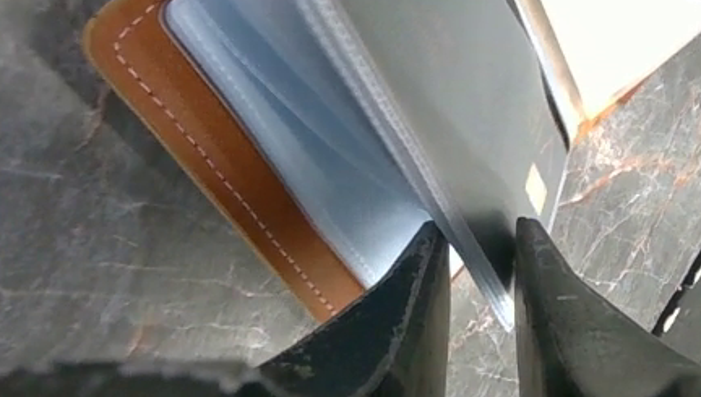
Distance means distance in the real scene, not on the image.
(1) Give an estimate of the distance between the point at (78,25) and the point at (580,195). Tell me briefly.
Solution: The distance is about 143 mm.
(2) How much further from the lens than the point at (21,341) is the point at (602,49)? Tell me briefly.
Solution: 56 mm behind.
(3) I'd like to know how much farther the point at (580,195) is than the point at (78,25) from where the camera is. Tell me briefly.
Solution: Just about 86 mm.
